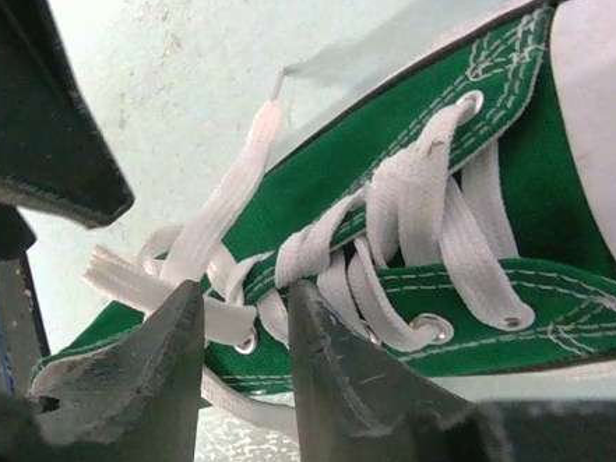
Comparing how far point 127,113 and point 465,321 are from the camera, the nearer is point 465,321.
Point 432,25 appears at a camera distance of 190 millimeters.
Looking at point 185,264 and point 252,231, the one further back is point 252,231.
Looking through the camera, point 238,395 is about 172 millimeters away.
Point 301,278 appears at a camera distance of 155 millimeters.
Straight-line distance, point 127,113 to point 432,25: 169 millimeters.
